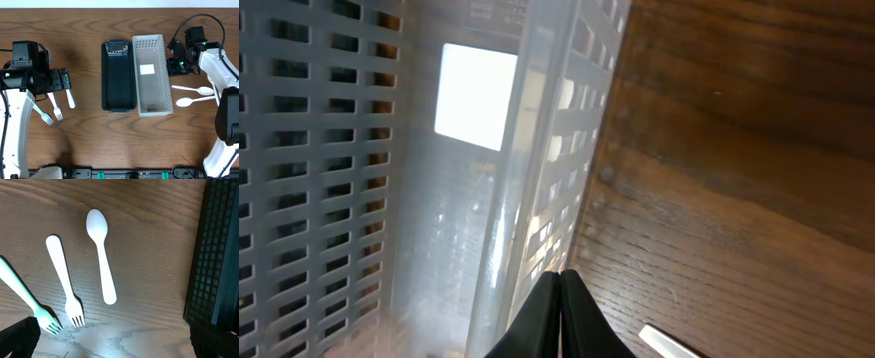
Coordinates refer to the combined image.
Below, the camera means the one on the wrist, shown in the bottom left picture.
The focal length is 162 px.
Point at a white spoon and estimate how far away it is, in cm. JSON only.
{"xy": [100, 253], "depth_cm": 27.2}
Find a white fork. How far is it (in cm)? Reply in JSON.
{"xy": [63, 278], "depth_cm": 26.9}
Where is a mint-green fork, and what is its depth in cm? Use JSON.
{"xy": [21, 293], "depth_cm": 26.2}
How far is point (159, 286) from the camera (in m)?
0.292
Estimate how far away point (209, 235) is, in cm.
25.1
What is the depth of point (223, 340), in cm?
6.6
